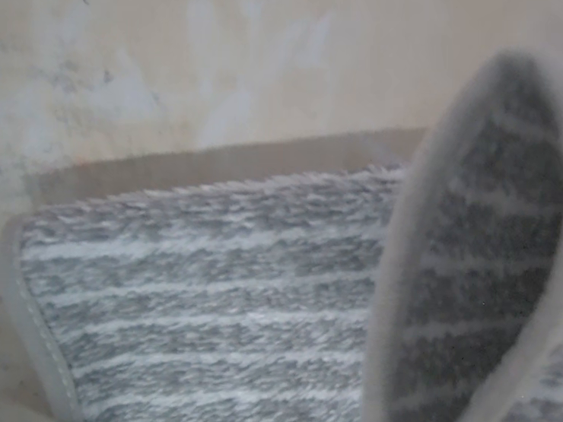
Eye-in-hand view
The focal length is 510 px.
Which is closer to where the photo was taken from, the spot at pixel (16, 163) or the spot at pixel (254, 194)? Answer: spot at pixel (254, 194)
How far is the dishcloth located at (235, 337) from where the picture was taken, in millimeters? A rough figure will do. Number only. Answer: 150
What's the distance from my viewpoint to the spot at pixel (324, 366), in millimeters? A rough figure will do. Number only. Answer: 144
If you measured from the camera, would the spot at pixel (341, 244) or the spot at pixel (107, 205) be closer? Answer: spot at pixel (341, 244)
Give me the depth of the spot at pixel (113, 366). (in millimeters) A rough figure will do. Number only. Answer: 164
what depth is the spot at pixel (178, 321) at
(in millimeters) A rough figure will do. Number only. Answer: 155
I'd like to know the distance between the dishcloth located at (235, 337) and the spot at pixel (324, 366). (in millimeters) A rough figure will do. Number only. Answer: 26
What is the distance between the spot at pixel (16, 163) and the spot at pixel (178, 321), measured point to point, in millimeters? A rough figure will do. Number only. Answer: 70
